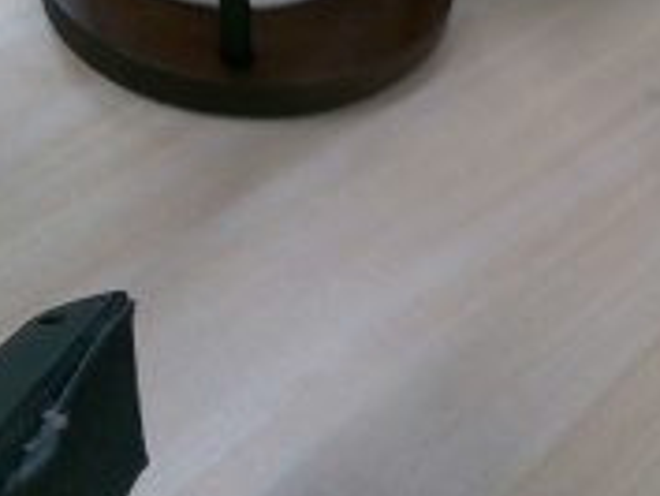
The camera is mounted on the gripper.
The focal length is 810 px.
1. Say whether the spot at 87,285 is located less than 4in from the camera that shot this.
No.
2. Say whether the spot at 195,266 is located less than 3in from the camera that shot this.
No.
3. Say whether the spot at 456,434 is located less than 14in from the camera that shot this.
Yes.
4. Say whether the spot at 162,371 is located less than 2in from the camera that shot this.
No.
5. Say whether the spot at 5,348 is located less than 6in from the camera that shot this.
Yes.
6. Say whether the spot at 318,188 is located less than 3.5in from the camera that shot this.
No.
